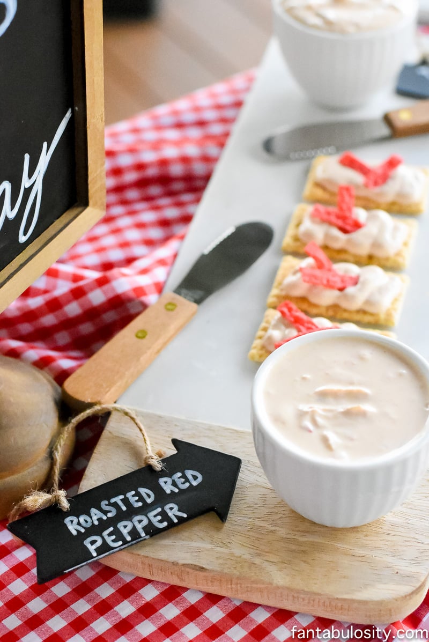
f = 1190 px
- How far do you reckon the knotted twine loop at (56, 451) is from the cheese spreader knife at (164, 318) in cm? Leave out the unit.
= 10.2
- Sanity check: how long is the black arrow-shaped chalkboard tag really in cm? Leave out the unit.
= 9.8
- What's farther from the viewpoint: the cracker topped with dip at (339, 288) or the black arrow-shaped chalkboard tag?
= cracker topped with dip
